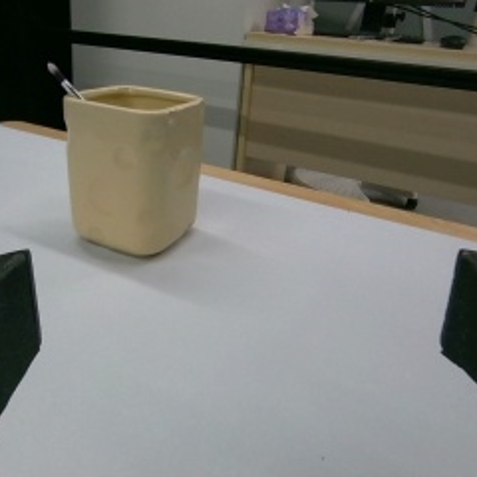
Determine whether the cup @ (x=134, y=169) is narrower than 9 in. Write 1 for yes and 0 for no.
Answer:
1
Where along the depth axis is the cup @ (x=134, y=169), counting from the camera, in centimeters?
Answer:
Roughly 28.4 cm.
